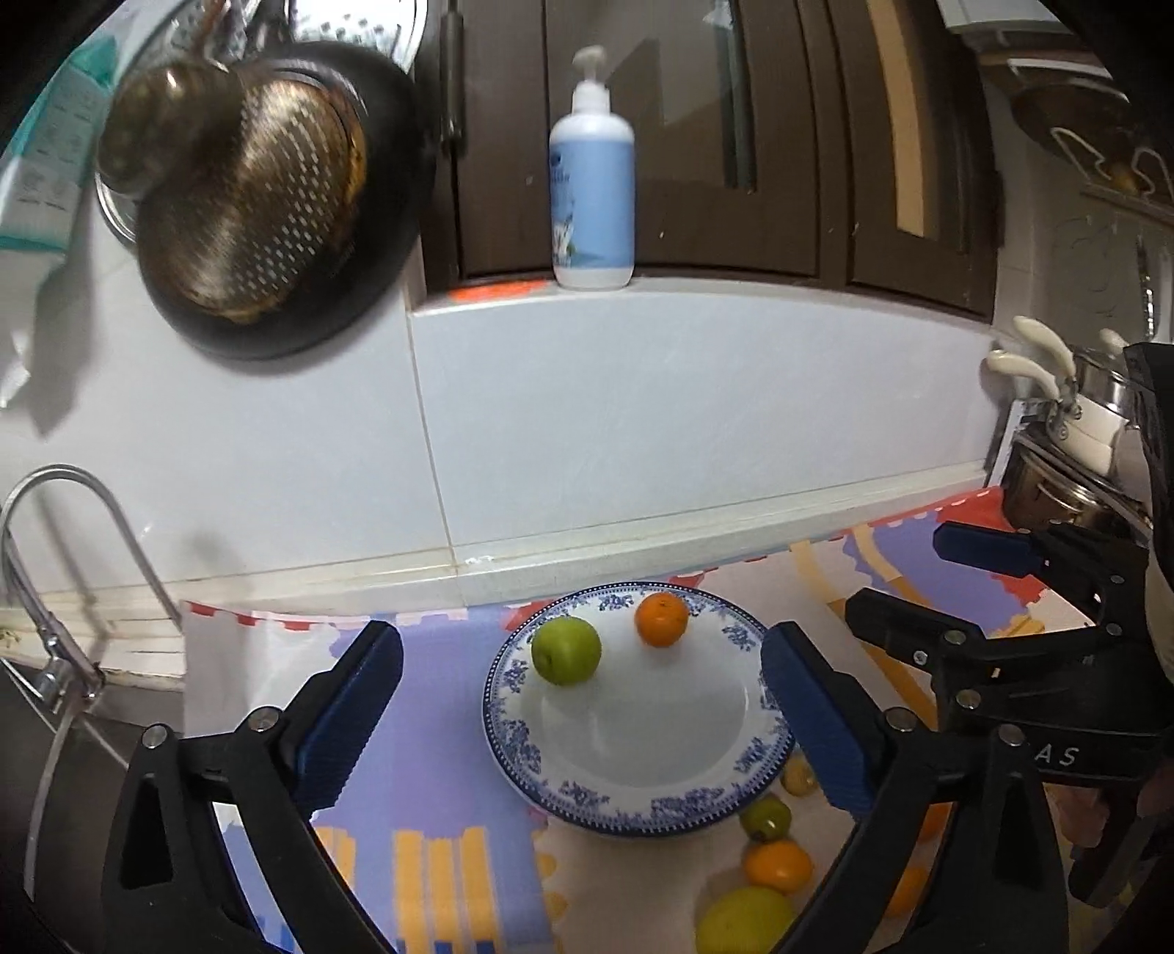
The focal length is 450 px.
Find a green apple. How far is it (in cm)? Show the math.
Location: (564, 647)
Endpoints: (530, 650), (601, 650)
Span in pixels = 601 − 530 = 71 px
Real span ≈ 4.8 cm
Distance = focal length × real span / span in pixels = 450 × 4.8 / 71 = 30.4 cm
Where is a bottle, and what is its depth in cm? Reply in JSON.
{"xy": [593, 144], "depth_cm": 22.7}
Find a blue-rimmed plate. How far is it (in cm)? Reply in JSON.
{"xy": [679, 733], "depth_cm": 26.4}
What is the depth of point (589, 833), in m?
0.21
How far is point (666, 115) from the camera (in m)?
0.28
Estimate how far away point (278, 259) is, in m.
0.18
